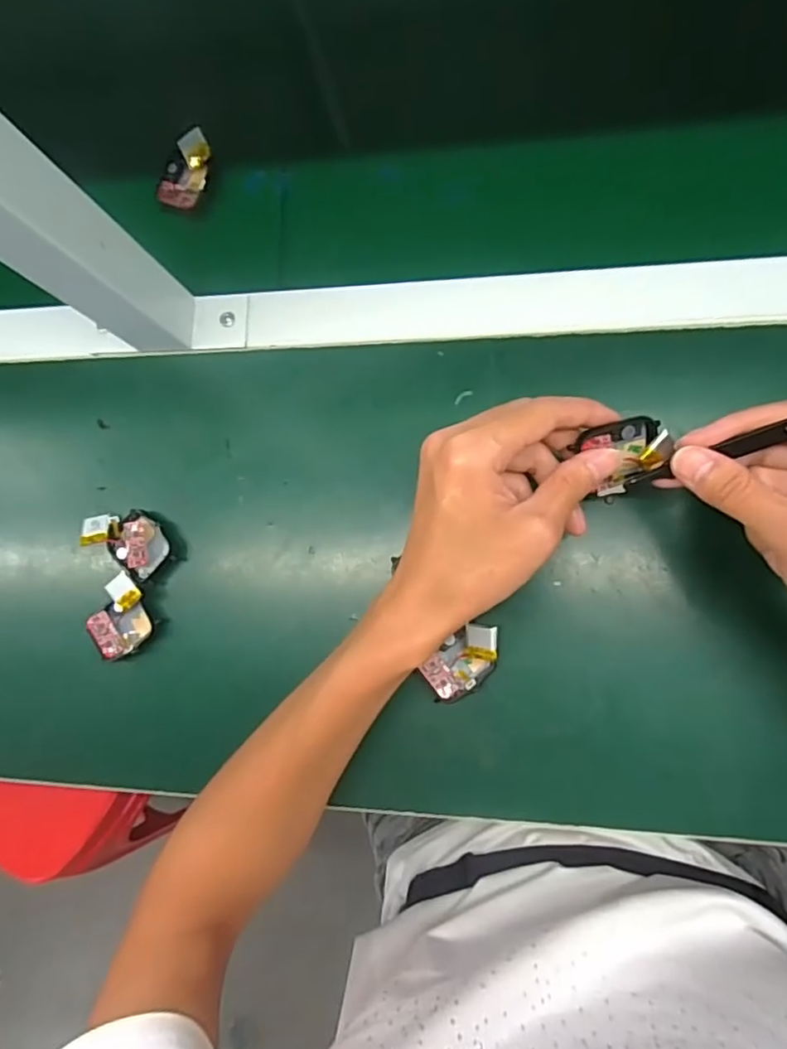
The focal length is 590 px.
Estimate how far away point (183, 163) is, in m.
0.41
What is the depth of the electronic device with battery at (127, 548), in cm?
40.4
